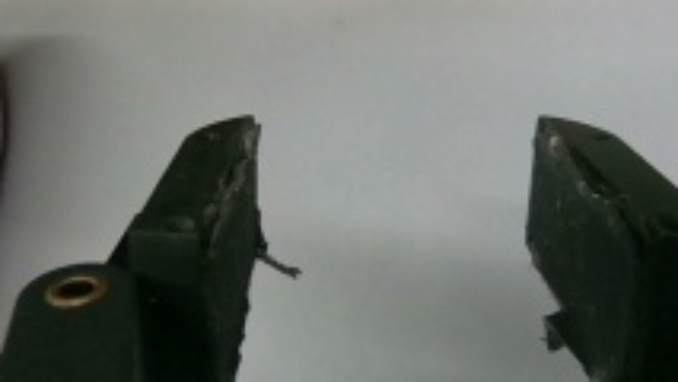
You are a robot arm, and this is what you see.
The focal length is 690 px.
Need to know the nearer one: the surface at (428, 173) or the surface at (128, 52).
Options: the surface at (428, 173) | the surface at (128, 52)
the surface at (428, 173)
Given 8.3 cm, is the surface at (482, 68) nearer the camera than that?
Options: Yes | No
No
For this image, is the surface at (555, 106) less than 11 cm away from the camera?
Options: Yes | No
No
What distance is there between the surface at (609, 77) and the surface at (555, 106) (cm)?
1.5 cm.
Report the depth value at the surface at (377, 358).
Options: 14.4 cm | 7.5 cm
14.4 cm
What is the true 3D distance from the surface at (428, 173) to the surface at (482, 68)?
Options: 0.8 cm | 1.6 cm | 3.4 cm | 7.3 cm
3.4 cm
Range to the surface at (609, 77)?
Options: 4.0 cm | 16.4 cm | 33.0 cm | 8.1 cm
16.4 cm
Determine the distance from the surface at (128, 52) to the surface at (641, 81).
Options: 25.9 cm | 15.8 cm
15.8 cm
